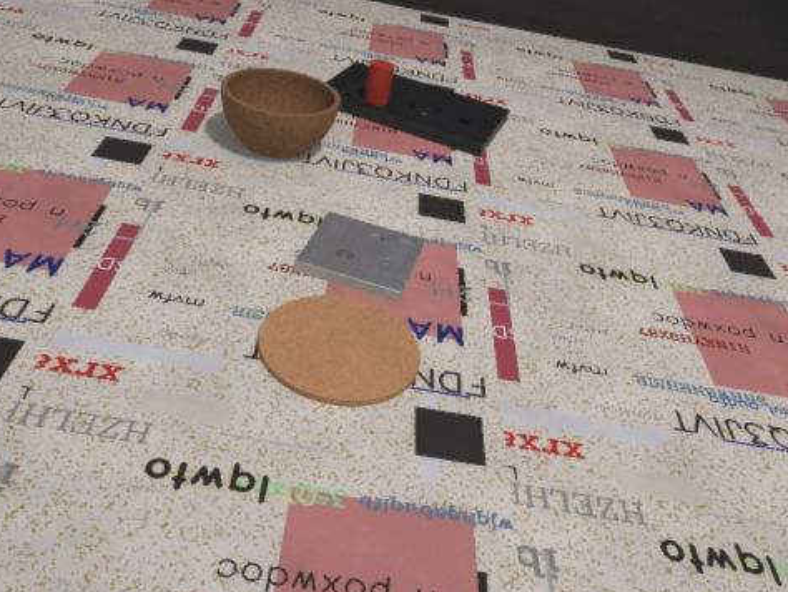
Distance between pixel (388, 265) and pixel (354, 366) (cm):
11 centimetres
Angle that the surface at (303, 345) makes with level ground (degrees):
0 degrees
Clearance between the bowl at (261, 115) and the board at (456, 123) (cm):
6 centimetres
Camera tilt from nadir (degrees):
55 degrees
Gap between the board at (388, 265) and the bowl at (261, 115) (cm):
8 centimetres
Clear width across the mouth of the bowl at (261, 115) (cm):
8 centimetres
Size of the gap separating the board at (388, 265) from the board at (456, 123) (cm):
17 centimetres
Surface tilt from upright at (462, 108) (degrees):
90 degrees
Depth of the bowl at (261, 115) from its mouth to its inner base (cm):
4 centimetres
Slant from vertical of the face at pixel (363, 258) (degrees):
90 degrees
